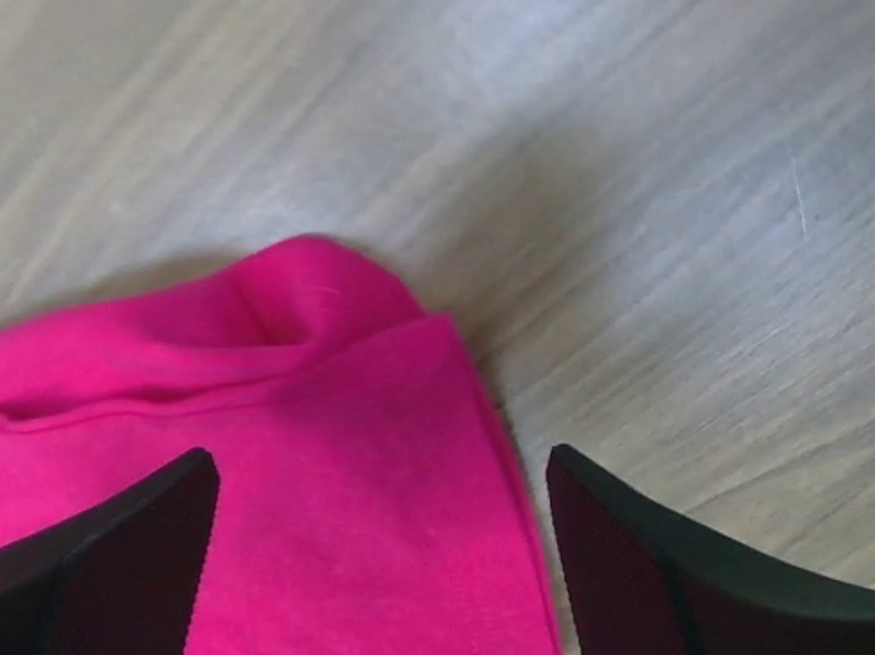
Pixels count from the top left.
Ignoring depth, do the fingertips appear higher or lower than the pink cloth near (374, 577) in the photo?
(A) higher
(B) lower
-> (A)
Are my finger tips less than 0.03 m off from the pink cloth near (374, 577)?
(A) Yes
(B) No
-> (B)
